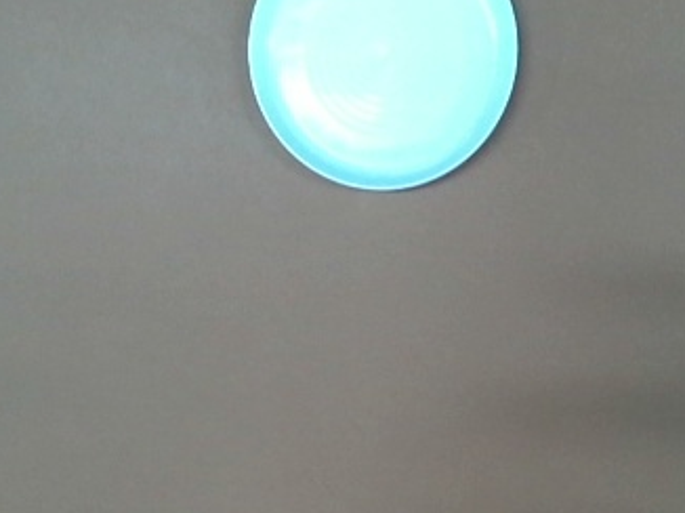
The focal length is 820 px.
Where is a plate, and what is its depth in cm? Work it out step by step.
Location: (383, 24)
Opposite edges: (248, 49), (517, 49)
Span in the image = 517 - 248 = 269 px
True span ≈ 18.6 cm
Depth = focal length × true span / span in the image = 820 × 18.6 / 269 = 56.7 cm
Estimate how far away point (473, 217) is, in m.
0.593
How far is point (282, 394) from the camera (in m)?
0.629
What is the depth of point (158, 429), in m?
0.641
